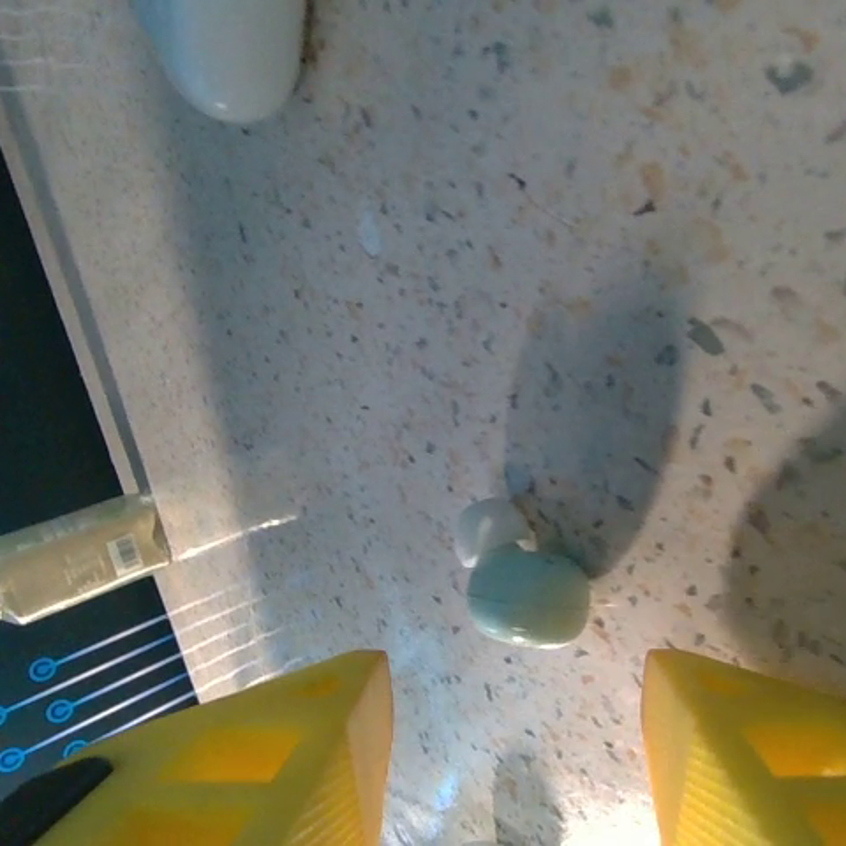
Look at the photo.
<question>Tell me: which way should the gripper move sideways to line up with the small bottle, left or right? Return JSON.</question>
<answer>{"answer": "left"}</answer>
<question>quick depth q: does the loose pale green earbud need to go farther from the cam or closer to the cam to get to the small bottle? Return JSON.</question>
<answer>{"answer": "farther"}</answer>
<question>Is the small bottle sitting left or right of the loose pale green earbud in the photo? Return JSON.</question>
<answer>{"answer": "left"}</answer>
